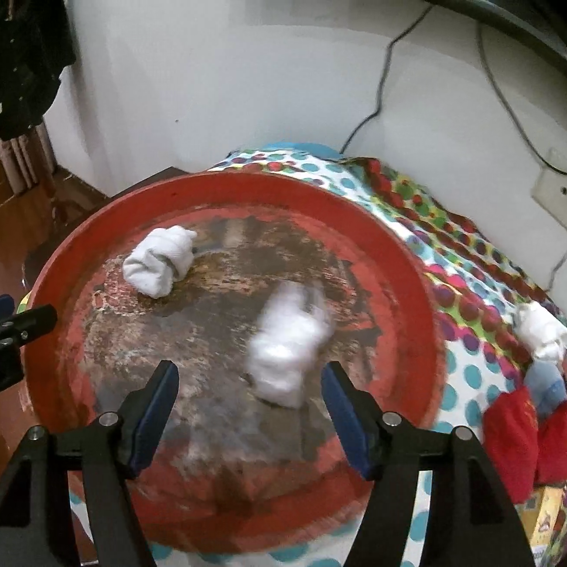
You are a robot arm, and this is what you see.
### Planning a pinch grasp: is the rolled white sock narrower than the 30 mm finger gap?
no

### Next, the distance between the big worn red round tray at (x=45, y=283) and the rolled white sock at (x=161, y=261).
108 mm

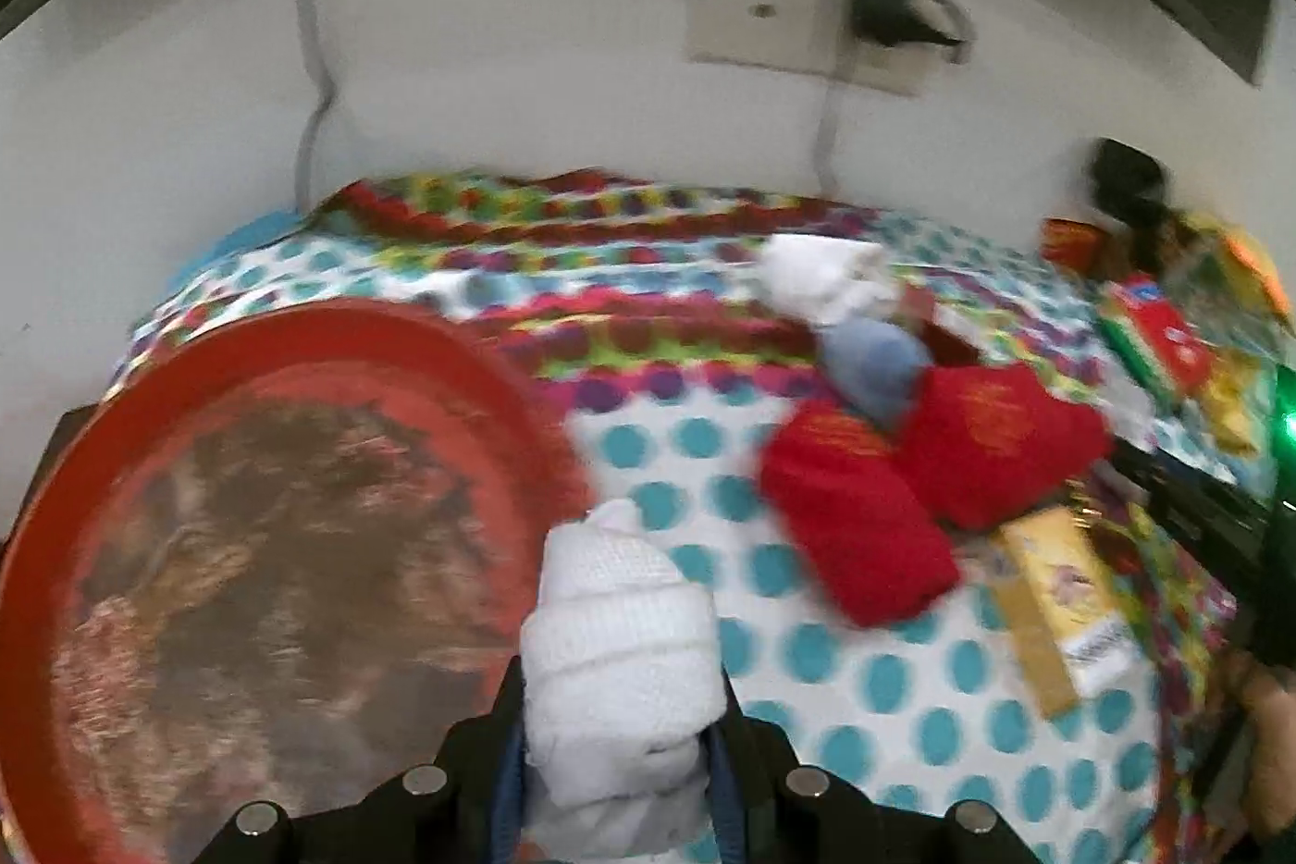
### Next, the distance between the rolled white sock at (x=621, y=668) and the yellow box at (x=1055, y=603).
206 mm

